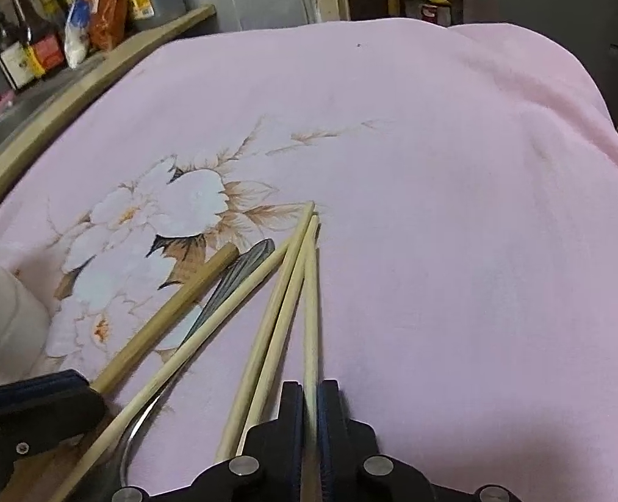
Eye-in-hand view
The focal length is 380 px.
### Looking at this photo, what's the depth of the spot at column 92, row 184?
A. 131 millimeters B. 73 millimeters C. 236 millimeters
C

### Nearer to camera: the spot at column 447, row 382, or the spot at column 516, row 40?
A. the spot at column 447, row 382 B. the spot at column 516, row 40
A

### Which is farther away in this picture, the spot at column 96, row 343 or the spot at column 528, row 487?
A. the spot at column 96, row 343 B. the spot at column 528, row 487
A

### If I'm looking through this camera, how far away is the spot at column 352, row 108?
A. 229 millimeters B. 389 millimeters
A

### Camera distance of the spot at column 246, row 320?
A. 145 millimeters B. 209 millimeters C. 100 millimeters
A

